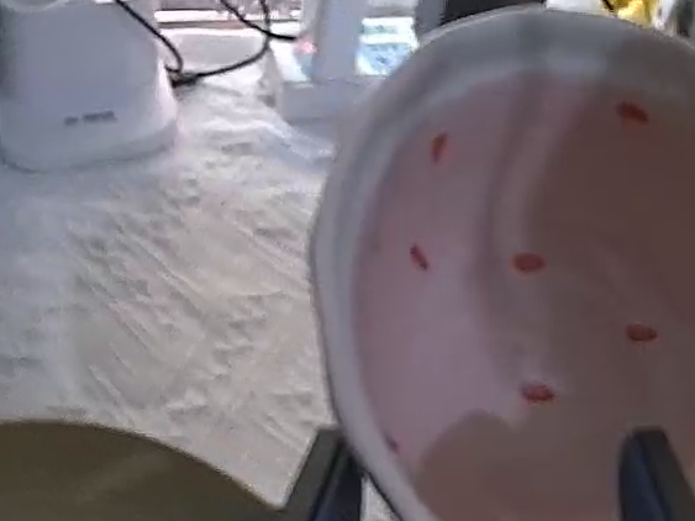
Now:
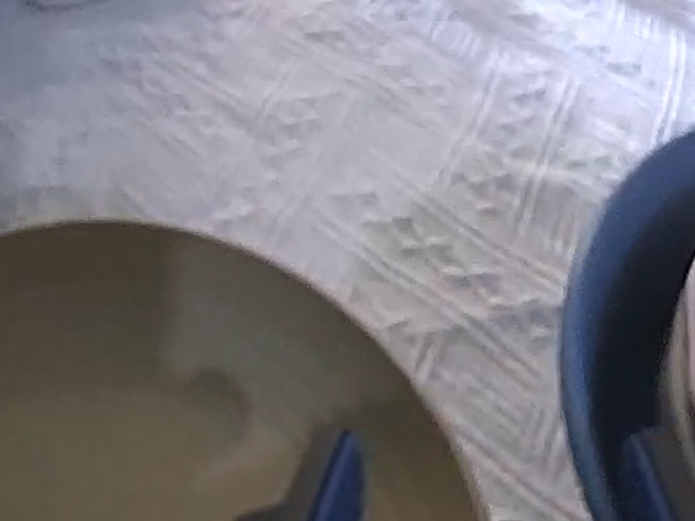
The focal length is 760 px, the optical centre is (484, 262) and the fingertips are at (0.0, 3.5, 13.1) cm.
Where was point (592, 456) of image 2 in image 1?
out of view
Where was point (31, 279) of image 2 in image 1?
[18, 461]
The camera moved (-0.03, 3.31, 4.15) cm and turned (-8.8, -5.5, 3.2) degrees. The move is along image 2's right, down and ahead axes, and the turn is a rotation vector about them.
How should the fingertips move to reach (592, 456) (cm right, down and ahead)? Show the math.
Match in image 1: out of view, so can't triangulate
Depth ≈ 12.6 cm
Right of the camera = (x - centre x) × depth / focal length = (592 - 484) × 12.6 / 760 = 1.8 cm
Down from the camera = (y - centre y) × depth / focal length = (456 - 262) × 12.6 / 760 = 3.2 cm
From the fingertips = (right, down, depth) - fingertips = (1.8, 3.2, 12.6) - (0.0, 3.5, 13.1) = (1.8, -0.3, -0.5) cm
Between the fingers? yes
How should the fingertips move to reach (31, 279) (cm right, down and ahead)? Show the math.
Match in image 1: (18, 461)
Lens distortion: too large to triangulate
Depth ≈ 17.9 cm
Right of the camera ≈ -12.2 cm
Down from the camera ≈ 0.5 cm
From the fingertips = (right, down, depth) - fingertips = (-12.2, 0.5, 17.9) - (0.0, 3.5, 13.1) = (-12.2, -3.0, 4.8) cm
Between the fingers? no
